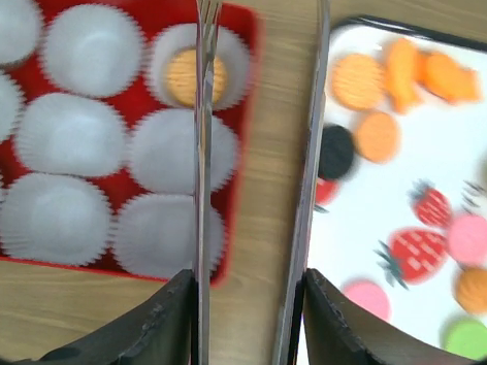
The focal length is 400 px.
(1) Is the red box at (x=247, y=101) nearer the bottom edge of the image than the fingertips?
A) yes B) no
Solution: B)
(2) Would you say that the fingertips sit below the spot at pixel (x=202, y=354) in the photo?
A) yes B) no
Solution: B)
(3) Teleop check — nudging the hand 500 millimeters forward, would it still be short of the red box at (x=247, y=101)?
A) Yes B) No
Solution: B)
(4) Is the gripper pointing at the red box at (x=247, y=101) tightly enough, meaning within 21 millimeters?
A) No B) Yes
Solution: A)
